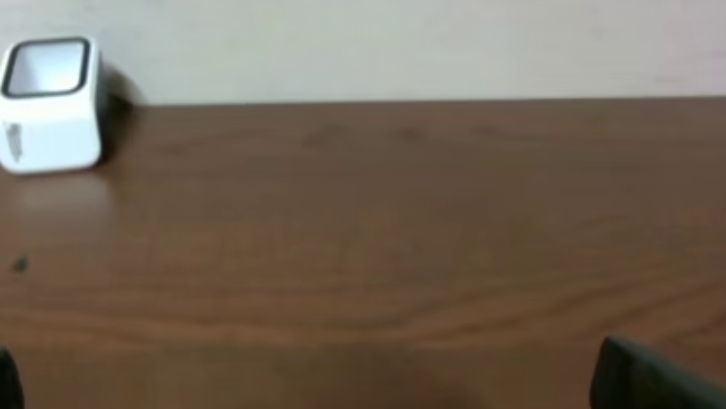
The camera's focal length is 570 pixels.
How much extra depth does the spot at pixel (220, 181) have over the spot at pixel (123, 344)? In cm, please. Approx. 15.3 cm.
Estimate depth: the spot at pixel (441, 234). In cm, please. Approx. 41.5 cm.
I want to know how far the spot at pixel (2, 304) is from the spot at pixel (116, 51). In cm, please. Approx. 31.8 cm.
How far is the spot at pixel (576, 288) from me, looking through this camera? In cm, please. Approx. 37.2 cm.
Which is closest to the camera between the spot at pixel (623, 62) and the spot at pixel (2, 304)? The spot at pixel (2, 304).
